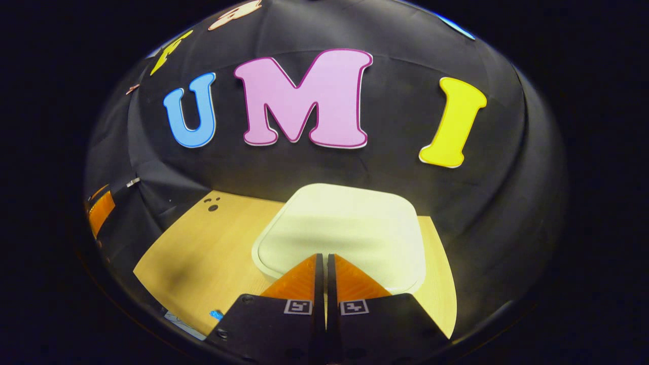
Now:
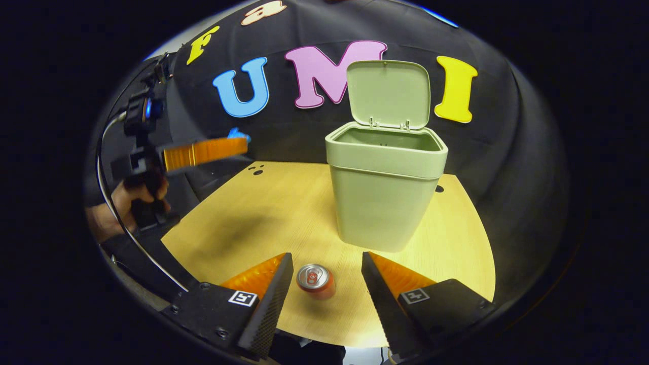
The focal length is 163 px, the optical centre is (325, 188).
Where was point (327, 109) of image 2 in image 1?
[282, 148]
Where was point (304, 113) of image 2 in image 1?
[256, 150]
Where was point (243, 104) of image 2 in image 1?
[190, 132]
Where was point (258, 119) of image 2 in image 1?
[207, 152]
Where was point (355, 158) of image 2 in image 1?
hidden
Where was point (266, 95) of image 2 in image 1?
[213, 123]
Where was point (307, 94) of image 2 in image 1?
[257, 127]
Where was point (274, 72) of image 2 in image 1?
[221, 94]
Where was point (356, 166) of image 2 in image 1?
hidden
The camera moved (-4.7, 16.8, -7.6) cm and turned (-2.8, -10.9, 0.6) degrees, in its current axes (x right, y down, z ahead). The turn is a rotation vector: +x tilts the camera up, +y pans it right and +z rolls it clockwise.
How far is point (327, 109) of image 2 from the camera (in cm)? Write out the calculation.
Match in image 1: (282, 148)
Lens distortion: too large to triangulate
Depth by eye: about 52.2 cm
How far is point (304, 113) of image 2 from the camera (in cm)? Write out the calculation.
Match in image 1: (256, 150)
Lens distortion: too large to triangulate
Depth by eye: about 55.9 cm
